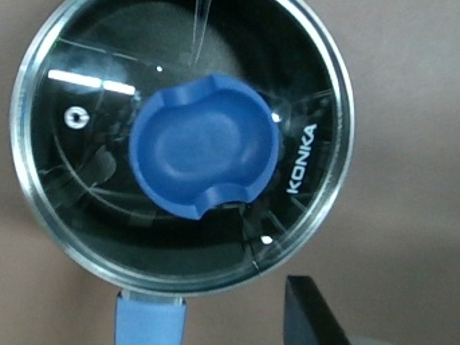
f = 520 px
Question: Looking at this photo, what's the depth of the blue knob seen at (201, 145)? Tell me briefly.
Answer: The depth of the blue knob seen at (201, 145) is 21.3 cm.

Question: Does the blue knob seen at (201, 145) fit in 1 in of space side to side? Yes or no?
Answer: no

